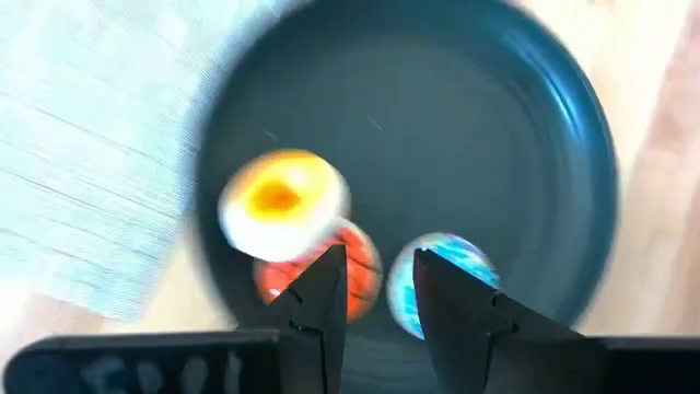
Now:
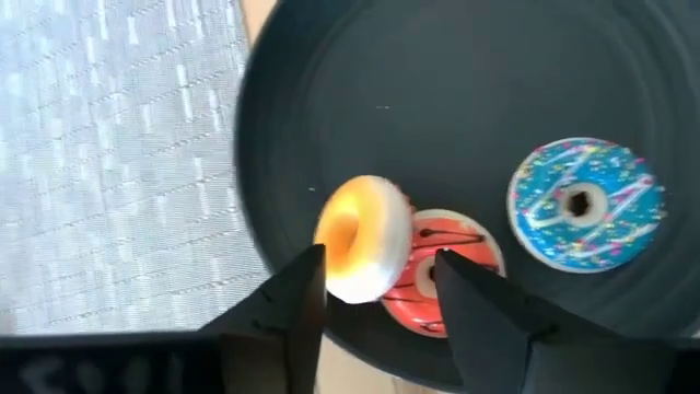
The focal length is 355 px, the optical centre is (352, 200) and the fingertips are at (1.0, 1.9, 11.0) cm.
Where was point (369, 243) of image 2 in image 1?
[305, 216]
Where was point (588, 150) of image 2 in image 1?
[473, 261]
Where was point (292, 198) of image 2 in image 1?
[247, 129]
